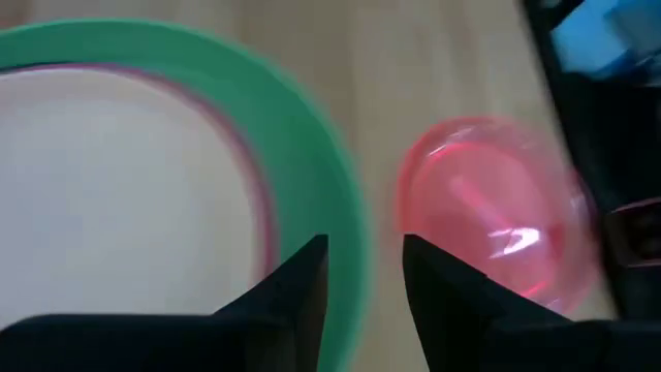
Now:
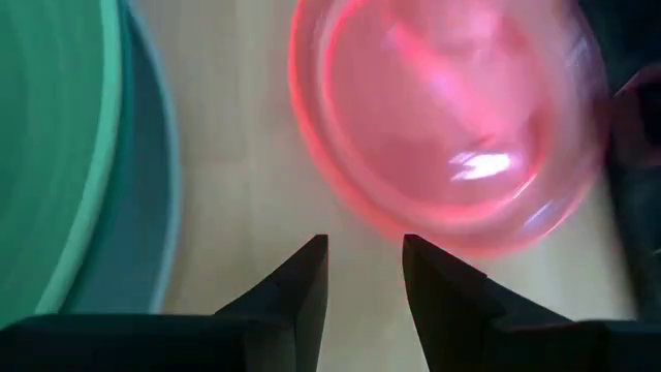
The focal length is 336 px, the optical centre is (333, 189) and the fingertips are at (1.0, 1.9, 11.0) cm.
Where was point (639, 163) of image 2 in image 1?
[631, 264]
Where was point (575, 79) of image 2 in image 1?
[578, 215]
